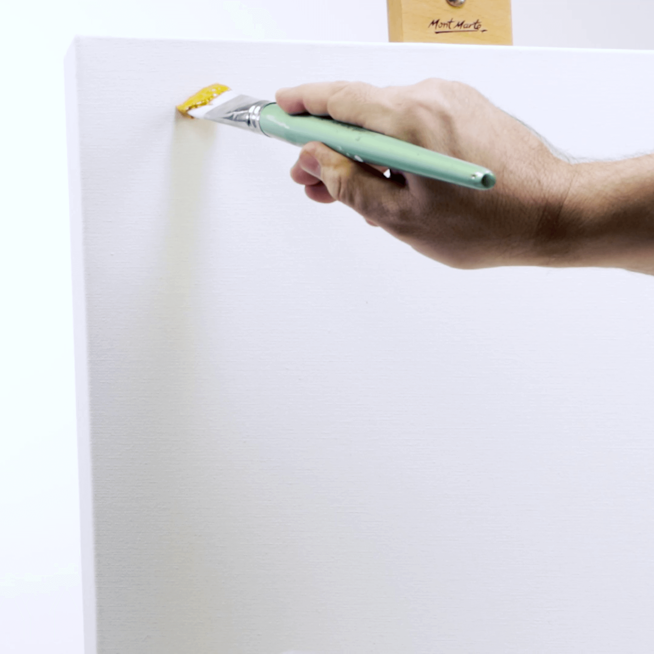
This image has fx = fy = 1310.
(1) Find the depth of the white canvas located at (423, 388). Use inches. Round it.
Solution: Approx. 32 inches.
